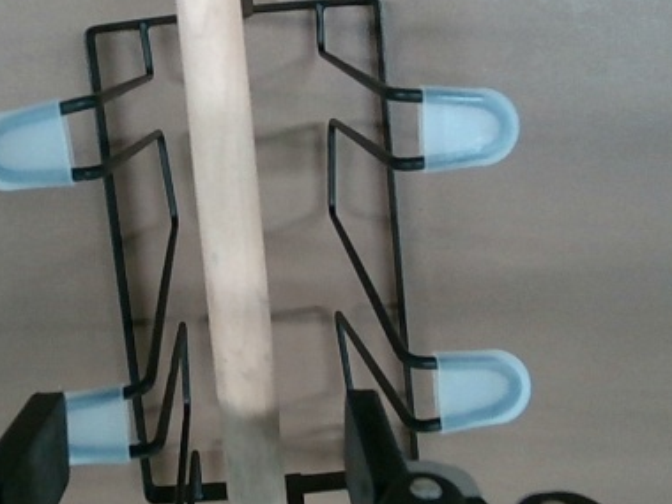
Give the vertical distance between the gripper's pointing direction and the rod @ <218, 190> in the hand-mounted camera view. (Unit: cm) Format: JSON Positive means up.
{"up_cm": 5.7}
Range to the rod @ <218, 190>? (Unit: cm) Format: JSON
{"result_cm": 14.7}
how far sideways is the rod @ <218, 190> from the tool tip
(Unit: cm) Format: JSON Count right as positive.
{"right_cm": 0.4}
